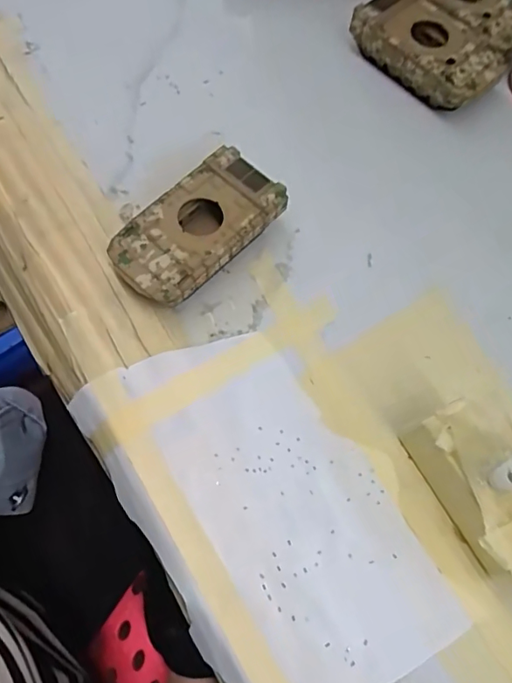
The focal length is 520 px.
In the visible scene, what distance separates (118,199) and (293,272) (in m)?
0.114

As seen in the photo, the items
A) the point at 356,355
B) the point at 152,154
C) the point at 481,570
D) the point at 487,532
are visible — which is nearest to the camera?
the point at 487,532

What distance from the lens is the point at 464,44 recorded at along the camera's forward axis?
35.3cm

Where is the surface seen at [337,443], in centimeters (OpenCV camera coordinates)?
(4.1, 5.2, 26.4)

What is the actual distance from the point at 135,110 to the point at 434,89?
0.625ft

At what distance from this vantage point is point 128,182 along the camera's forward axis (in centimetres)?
32.2

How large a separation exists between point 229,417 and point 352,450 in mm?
65

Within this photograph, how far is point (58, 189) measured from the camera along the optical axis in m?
0.310

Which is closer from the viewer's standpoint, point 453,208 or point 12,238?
point 12,238

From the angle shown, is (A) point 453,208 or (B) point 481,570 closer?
(B) point 481,570

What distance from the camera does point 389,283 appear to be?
12.14 inches

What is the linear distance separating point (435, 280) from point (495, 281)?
36 millimetres

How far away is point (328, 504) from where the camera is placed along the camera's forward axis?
251 mm

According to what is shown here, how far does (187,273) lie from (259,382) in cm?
6.8

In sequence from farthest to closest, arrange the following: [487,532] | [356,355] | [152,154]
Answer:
1. [152,154]
2. [356,355]
3. [487,532]

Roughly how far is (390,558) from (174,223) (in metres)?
0.204

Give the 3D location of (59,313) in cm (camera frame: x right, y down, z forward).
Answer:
(-10.5, -1.4, 27.3)

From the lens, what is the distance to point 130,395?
26.2 centimetres

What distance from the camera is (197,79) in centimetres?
35.5

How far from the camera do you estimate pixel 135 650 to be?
18.92 inches

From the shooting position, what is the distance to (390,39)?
35.1cm

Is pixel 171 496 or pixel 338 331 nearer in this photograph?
pixel 171 496

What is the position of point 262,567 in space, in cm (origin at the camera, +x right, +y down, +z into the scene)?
(0.3, 10.6, 23.6)
